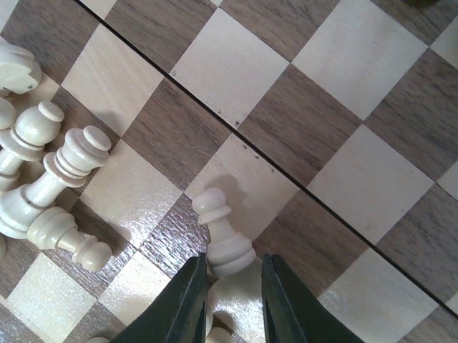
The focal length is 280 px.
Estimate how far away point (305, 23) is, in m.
0.090
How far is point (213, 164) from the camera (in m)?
0.099
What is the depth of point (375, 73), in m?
0.088
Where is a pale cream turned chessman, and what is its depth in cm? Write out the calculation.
Pixel: (231, 253)
Edge pixels: (208, 188), (236, 272)
Size in the image = √((236 − 208)² + (272 − 188)²) = 89 px
Actual size ≈ 2.8 cm
Distance from the camera = focal length × actual size / size in the image = 280 × 2.8 / 89 = 8.8 cm
